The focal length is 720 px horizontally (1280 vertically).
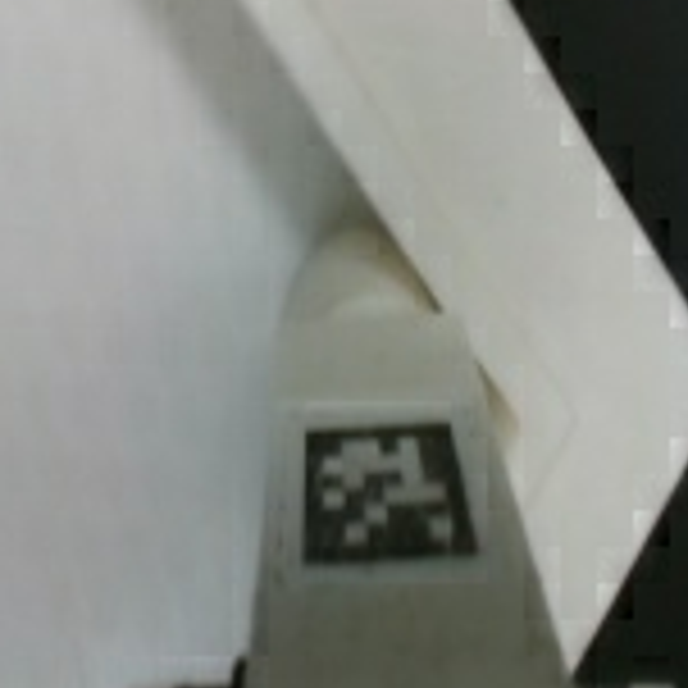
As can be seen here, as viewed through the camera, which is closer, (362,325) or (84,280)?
(362,325)

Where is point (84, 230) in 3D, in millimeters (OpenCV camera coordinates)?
(-51, -13, 142)

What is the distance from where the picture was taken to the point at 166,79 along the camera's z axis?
0.450 ft

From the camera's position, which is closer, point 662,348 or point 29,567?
point 662,348

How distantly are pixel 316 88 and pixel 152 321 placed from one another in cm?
5.1

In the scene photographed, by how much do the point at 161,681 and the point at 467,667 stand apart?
110 millimetres

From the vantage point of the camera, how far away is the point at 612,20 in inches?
5.63

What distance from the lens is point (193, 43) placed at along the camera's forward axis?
0.447ft

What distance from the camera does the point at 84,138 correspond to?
5.45 inches

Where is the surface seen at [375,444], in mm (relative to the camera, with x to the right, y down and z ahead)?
(4, 7, 88)

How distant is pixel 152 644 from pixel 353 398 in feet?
0.282

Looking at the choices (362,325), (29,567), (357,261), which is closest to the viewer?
(362,325)

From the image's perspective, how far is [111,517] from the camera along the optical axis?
0.503 feet

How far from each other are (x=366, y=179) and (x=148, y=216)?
49 millimetres

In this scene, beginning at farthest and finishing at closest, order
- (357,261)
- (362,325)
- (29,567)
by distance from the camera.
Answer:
1. (29,567)
2. (357,261)
3. (362,325)

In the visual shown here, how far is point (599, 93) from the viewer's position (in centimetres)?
14.5

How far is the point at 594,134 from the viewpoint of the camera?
147mm

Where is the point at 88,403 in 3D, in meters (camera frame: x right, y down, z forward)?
(-0.052, 0.007, 0.148)

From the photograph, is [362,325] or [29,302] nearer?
[362,325]

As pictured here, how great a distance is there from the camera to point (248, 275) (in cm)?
14.5

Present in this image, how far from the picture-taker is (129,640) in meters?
0.159

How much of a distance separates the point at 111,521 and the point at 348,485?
0.087 m
